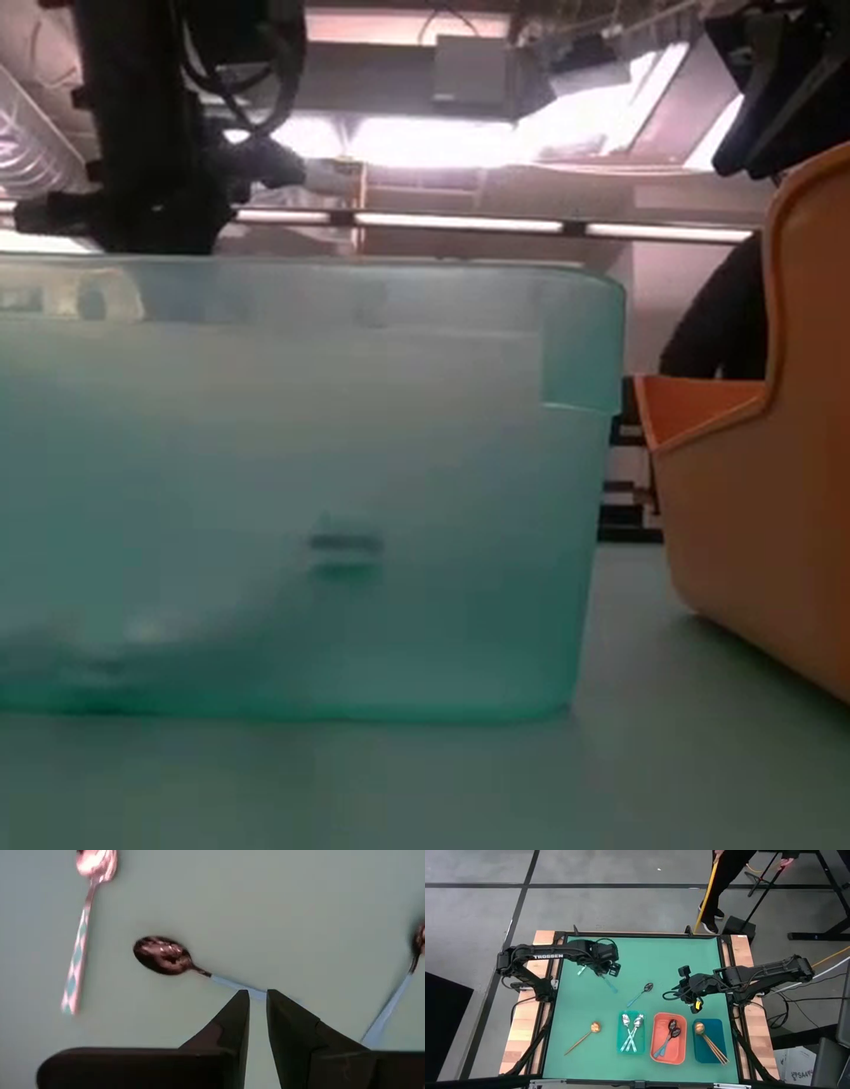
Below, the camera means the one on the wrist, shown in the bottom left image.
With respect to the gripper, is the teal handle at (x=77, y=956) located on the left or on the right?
left

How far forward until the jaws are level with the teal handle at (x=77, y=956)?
132 millimeters

